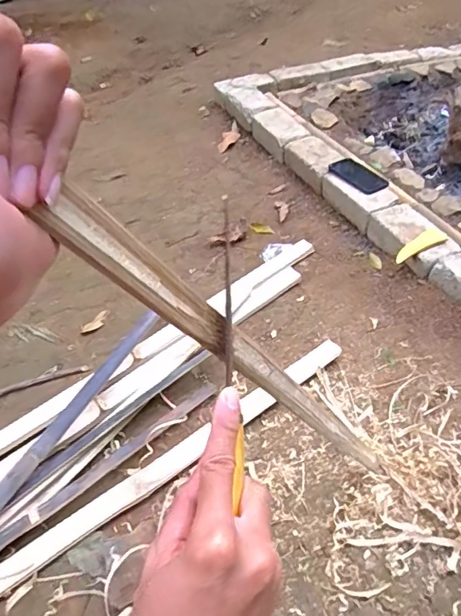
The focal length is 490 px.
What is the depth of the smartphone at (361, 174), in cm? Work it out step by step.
Edge pixels: (335, 161), (381, 190)
Physical span parallel to the image plane ≈ 14.2 cm
Apparent span = √((381 - 335)² + (190 - 161)²) = 54 px
Distance from the camera = focal length × physical span / apparent span = 490 × 14.2 / 54 = 128.9 cm
